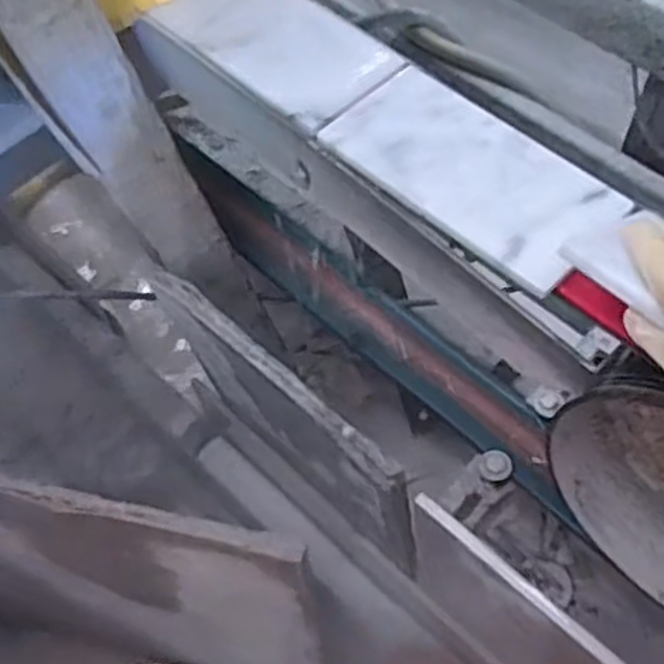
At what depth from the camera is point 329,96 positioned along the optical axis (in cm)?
61.6

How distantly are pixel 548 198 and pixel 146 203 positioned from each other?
1.159ft

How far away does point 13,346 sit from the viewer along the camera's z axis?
1439mm

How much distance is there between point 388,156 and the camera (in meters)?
0.578

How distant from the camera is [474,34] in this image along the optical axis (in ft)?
6.081

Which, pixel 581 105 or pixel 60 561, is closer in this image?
pixel 60 561

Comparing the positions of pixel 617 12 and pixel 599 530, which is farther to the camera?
pixel 617 12

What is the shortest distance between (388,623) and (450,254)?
60.6 cm

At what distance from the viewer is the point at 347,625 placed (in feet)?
3.445

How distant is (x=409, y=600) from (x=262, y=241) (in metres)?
0.438

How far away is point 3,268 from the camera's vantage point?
4.343 feet

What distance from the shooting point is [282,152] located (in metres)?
0.646

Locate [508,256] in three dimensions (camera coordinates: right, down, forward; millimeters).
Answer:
(113, -48, 534)

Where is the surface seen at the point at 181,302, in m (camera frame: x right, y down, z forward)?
(-0.133, -0.026, 0.740)

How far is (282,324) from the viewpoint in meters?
1.311

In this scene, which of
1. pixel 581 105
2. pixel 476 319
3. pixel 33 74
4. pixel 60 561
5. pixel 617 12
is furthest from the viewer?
pixel 581 105

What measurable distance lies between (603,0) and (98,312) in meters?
0.840

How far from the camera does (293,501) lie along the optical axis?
1.049 meters

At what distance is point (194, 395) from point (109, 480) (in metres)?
0.213

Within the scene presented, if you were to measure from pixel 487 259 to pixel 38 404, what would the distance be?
1.073 metres

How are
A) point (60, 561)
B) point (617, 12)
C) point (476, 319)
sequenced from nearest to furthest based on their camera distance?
point (476, 319) < point (60, 561) < point (617, 12)

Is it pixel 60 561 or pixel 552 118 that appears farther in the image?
pixel 552 118

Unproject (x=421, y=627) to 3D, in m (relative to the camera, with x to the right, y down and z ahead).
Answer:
(0.103, 0.341, 0.962)
